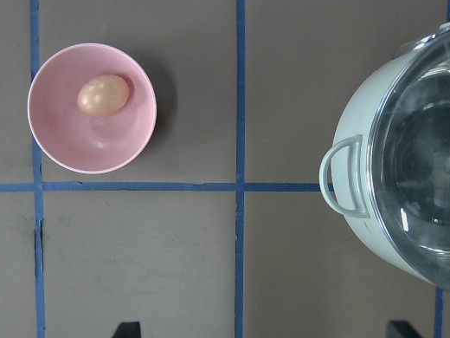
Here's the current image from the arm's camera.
does the pink bowl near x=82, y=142 fall within 80 centimetres of gripper tips
Yes or no?
Yes

How distant is the tan-orange oval egg from the gripper fingertips in centimetres?
35.0

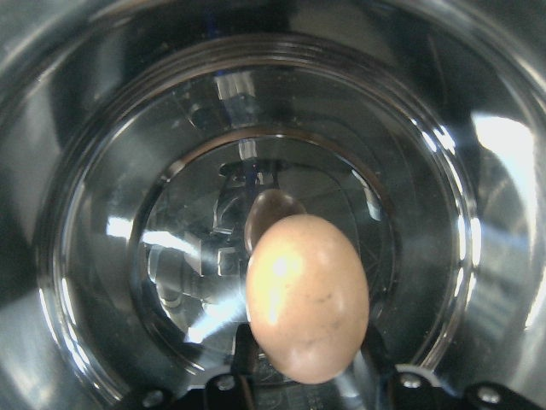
does the tan-orange oval egg fall within 2.8 centimetres of gripper tips
Yes or no?
No

